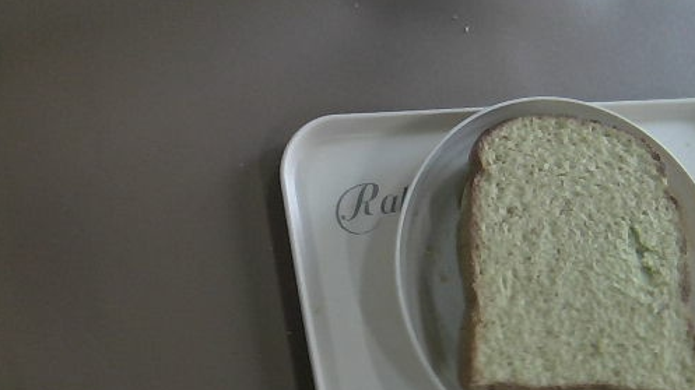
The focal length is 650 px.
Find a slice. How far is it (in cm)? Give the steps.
Position in the image: (572, 241)
Opposite edges: (461, 268), (686, 252)
Size in the image = sqrt((686 - 461)**2 + (268 - 252)**2) = 226 px
Physical size ~ 11.4 cm
Depth = focal length * physical size / size in the image = 650 * 11.4 / 226 = 32.8 cm
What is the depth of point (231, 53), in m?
0.35
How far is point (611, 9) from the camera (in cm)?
41.8
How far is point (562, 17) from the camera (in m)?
0.41
